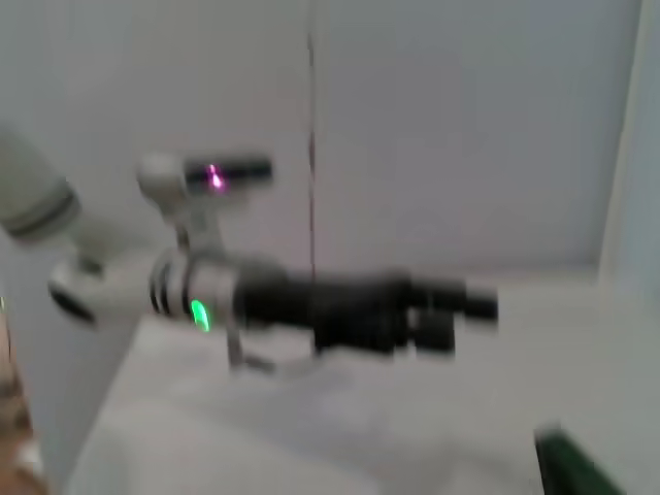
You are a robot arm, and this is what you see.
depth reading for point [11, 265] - 71.0 centimetres.
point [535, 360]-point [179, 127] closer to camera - Point [535, 360].
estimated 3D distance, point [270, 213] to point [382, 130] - 17.2 centimetres.
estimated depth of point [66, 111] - 70.4 centimetres.
